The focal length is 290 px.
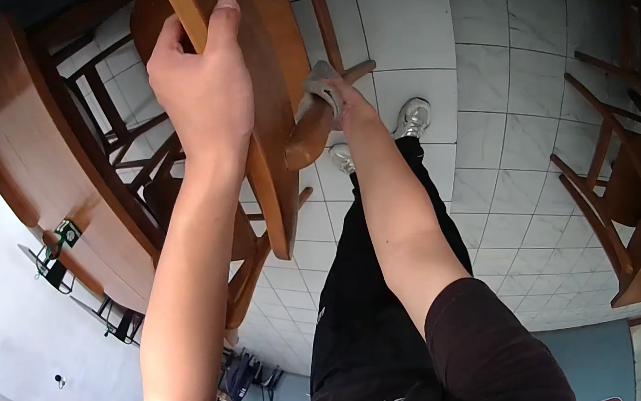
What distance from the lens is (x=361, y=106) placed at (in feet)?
1.477

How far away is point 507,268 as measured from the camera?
155.2 centimetres

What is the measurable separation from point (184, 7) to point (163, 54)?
0.038 metres

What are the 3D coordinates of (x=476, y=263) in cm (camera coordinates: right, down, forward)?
(101.6, 38.4, 161.9)

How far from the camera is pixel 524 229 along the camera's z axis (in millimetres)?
1354

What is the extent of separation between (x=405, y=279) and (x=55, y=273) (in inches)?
99.44

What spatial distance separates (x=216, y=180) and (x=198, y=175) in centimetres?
1.5

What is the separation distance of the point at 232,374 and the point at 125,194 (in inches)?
141.00

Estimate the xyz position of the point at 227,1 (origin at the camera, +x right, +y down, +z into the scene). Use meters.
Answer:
(-0.063, -0.148, 0.165)

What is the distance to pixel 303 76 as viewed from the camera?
20.06 inches

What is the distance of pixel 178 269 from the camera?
0.625 ft

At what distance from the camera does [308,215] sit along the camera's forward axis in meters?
1.423

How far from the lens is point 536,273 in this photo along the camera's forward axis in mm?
1534

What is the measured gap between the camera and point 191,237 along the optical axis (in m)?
0.190

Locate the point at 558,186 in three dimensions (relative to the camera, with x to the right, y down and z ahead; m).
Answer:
(1.240, -0.094, 1.103)

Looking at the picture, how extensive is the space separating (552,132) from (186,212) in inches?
58.27

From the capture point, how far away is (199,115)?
0.570ft
